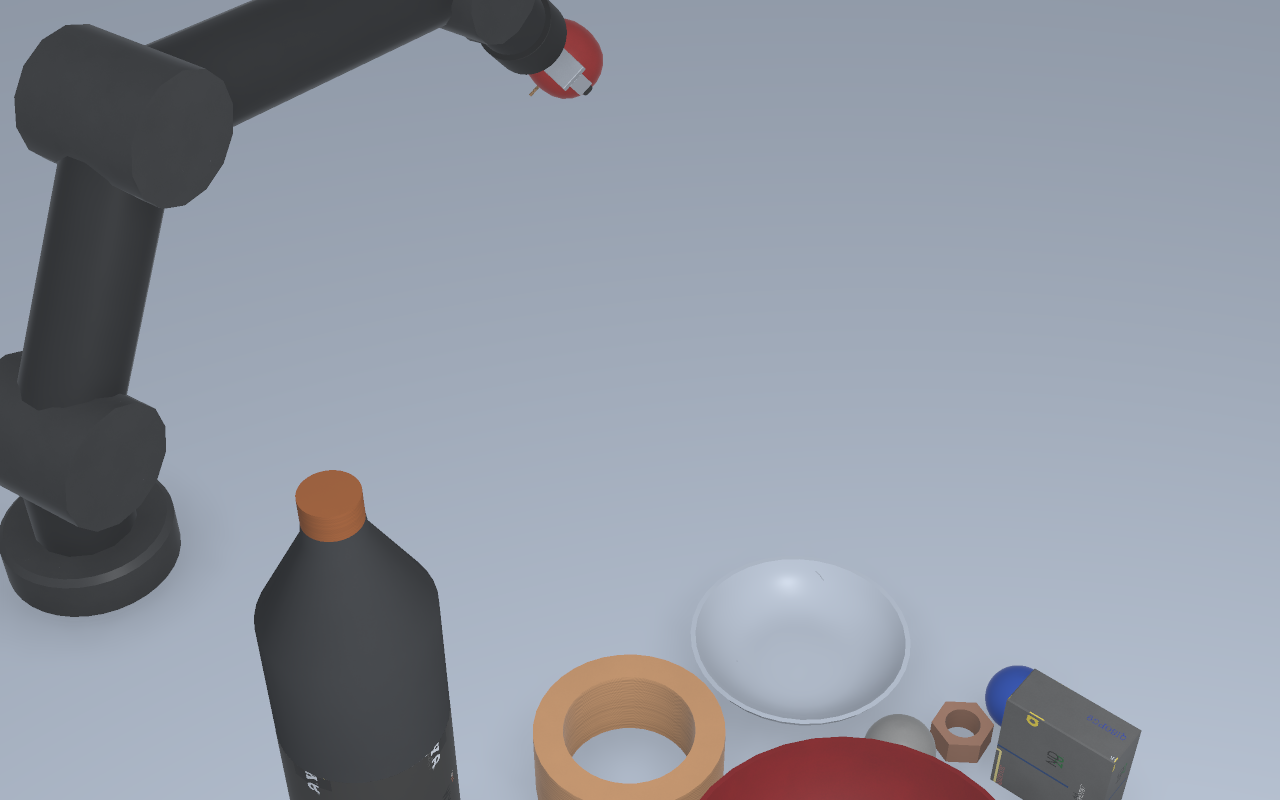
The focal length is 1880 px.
<question>Not the pixel distance, the real one: how far is the nut at column 965, row 720 from the bottle at column 355, row 658, in cm?</question>
<answer>Straight line: 43 cm.</answer>
<question>Is the nut at column 965, row 720 nearer to the camera than the bottle at column 355, row 658, or the other way round?</question>
<answer>It looks like the bottle is nearer.</answer>
<question>Of the surface at column 1265, row 260 and the box at column 1061, row 745, is the latter farther from the camera? Answer yes or no.</question>
<answer>no</answer>
